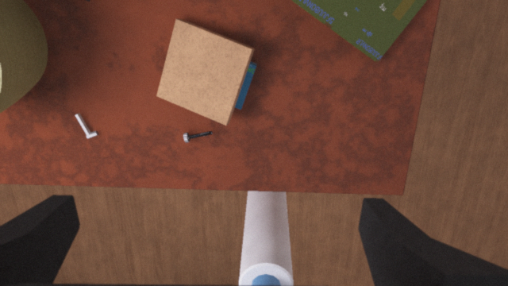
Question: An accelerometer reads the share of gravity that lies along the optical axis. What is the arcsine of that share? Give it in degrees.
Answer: 67°

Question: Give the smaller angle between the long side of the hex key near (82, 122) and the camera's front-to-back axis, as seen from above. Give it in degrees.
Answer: 26°

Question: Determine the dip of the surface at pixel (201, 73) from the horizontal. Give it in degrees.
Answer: 12°

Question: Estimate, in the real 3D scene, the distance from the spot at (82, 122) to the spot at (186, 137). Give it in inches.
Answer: 5.9 in

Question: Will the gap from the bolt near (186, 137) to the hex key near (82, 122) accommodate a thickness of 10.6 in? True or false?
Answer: False

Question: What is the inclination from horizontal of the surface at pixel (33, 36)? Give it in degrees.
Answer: 80°

